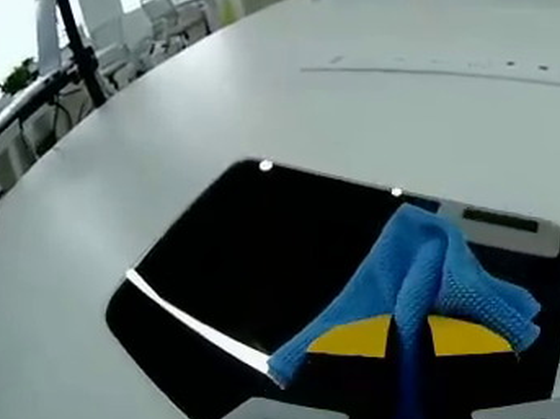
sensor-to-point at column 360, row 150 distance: 9.1 inches
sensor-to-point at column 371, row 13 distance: 20.4 inches
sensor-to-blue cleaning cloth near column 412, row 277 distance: 4.6 inches
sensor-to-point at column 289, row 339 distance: 5.7 inches
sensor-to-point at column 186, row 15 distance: 139.1 inches
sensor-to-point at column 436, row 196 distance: 7.0 inches
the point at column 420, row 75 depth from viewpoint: 11.4 inches
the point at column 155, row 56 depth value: 145.7 inches
